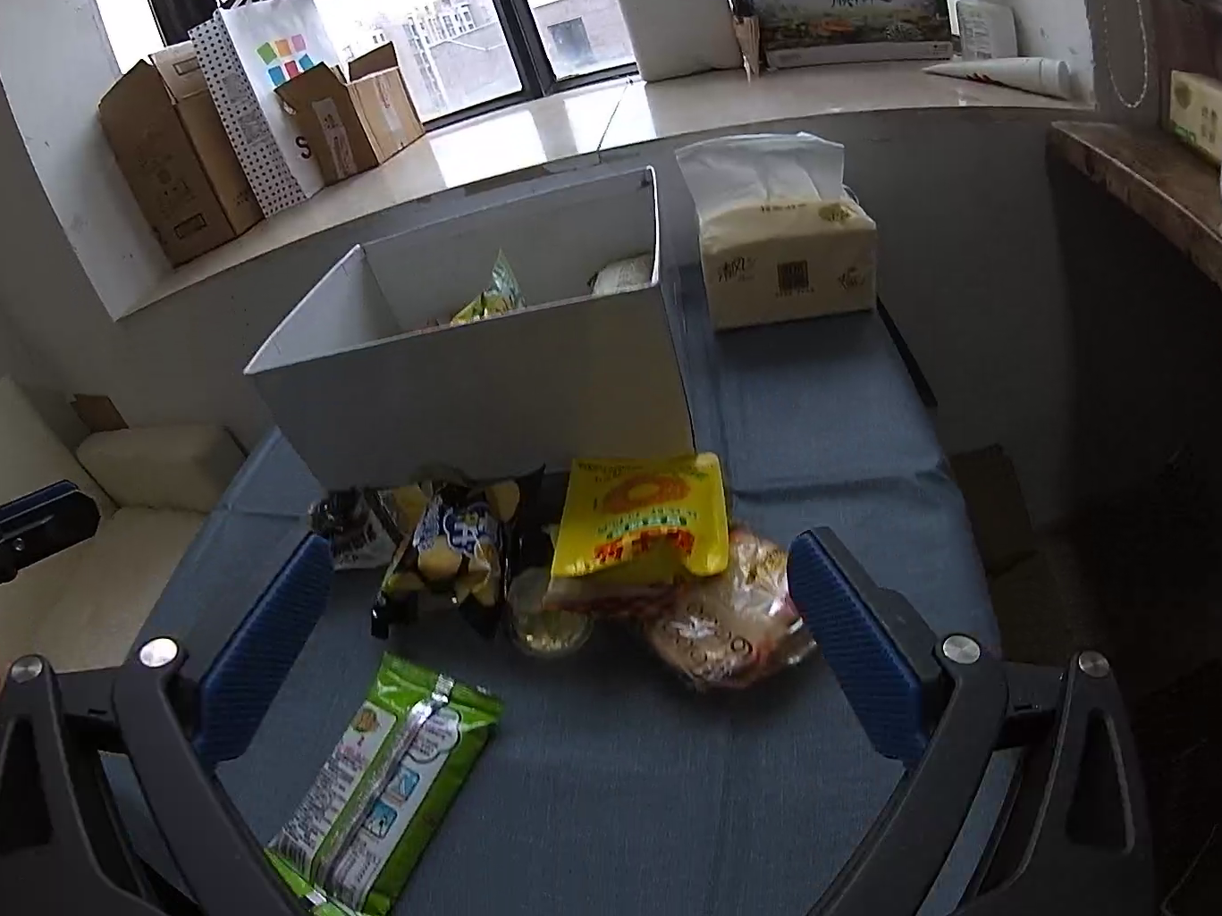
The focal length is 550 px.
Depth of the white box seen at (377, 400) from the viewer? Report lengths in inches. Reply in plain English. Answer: The camera sees the white box seen at (377, 400) at a depth of 13.0 inches.
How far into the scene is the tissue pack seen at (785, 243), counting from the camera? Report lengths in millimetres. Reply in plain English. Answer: The depth of the tissue pack seen at (785, 243) is 358 millimetres.
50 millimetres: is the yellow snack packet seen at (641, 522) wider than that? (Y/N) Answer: Y
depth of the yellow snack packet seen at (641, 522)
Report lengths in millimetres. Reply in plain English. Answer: Seen from the camera, the yellow snack packet seen at (641, 522) lies at a depth of 245 millimetres.
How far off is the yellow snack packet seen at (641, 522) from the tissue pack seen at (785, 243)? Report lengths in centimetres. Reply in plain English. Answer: The real-world distance between the tissue pack seen at (785, 243) and the yellow snack packet seen at (641, 522) is approximately 23.3 centimetres.
